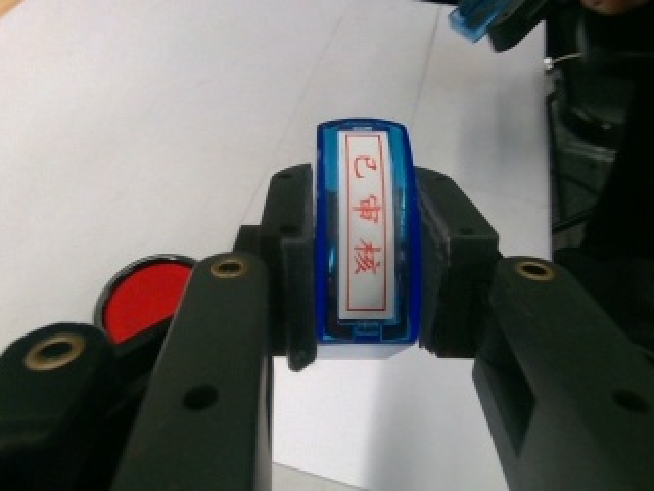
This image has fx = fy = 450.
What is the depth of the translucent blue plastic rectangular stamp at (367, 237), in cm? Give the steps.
True span ≈ 5.4 cm
Endpoints: (367, 119), (367, 346)
Span in pixels = 346 - 119 = 227 px
Distance = focal length * true span / span in pixels = 450 * 5.4 / 227 = 10.7 cm
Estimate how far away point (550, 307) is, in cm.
6.9
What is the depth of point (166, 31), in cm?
40.8
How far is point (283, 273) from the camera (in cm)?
8.7
